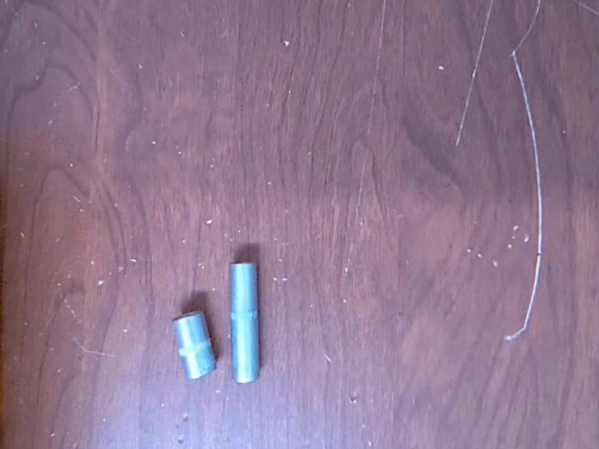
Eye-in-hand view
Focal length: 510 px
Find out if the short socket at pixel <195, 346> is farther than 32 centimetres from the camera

No

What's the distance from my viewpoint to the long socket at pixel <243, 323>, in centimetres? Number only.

21.1

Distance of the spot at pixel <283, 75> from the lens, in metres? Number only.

0.220

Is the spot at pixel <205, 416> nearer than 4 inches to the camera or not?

No

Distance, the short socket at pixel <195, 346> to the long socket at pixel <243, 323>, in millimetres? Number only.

21

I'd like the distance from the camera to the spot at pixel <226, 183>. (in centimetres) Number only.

22.1

